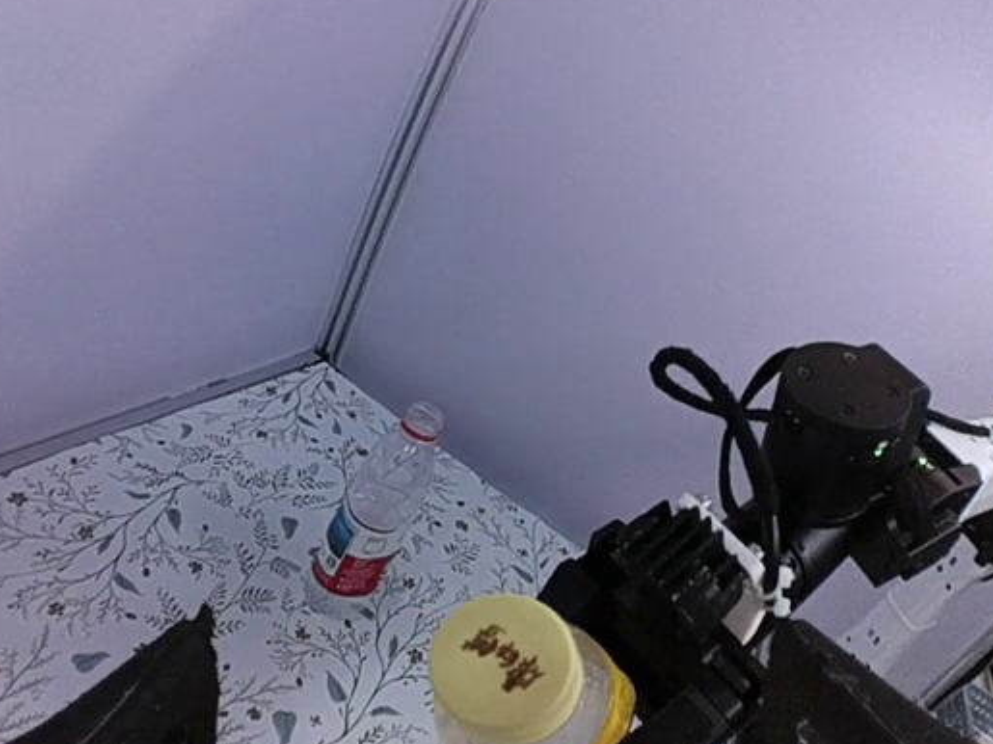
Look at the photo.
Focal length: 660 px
What forward distance along the approach axis separates the fingertips from the yellow cap? Report lengths in mm. Format: JSON -> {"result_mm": 19}
distance left right from fingers to the yellow cap? Report lengths in mm. Format: JSON Count right as positive. -> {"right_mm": 3}
